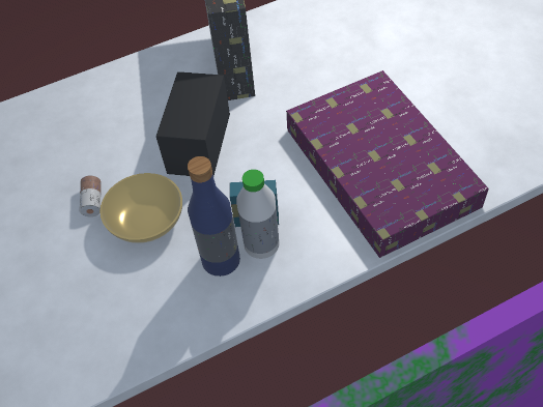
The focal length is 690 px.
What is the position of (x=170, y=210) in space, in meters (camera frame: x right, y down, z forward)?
(-0.164, 0.012, 1.119)

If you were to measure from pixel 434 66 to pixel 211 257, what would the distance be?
1.940 feet

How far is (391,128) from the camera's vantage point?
1137 millimetres

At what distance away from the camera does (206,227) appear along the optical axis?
0.942 m

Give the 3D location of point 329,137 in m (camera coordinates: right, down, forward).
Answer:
(0.095, -0.109, 1.134)

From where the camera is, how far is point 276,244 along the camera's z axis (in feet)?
3.464

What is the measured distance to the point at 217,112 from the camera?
1.146 meters

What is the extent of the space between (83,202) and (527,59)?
0.849 m

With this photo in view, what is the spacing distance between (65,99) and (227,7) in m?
0.380

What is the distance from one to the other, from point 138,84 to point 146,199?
0.280 metres

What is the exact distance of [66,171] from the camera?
1.192 metres

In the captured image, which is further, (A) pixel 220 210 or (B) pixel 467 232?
(B) pixel 467 232

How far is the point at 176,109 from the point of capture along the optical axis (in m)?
1.128

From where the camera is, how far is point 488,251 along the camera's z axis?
1942 mm

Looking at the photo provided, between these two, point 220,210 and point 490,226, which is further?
point 490,226

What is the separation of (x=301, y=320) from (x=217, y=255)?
2.942ft

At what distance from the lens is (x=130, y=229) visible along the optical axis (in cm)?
110.6

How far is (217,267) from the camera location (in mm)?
1029

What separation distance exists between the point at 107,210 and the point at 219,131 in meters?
0.231

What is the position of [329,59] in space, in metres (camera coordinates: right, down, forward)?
(0.110, -0.276, 1.319)
